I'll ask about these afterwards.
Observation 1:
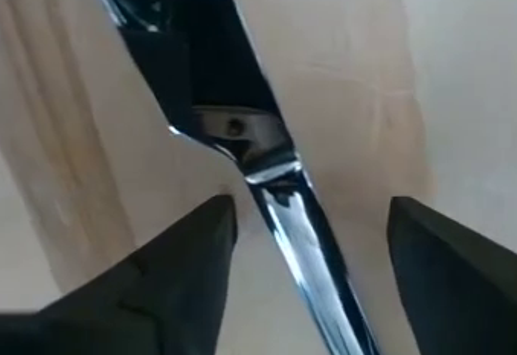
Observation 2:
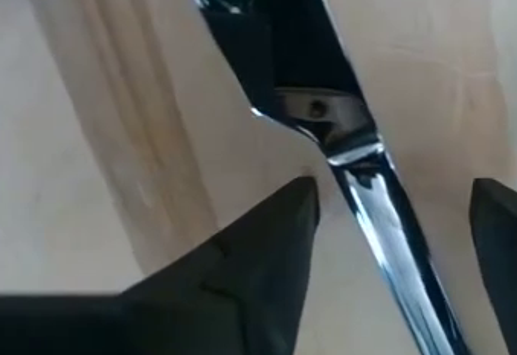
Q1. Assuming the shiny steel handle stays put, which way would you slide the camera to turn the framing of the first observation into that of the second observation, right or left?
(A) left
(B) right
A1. (A) left

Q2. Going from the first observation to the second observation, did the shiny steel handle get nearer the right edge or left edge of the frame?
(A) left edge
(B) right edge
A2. (B) right edge

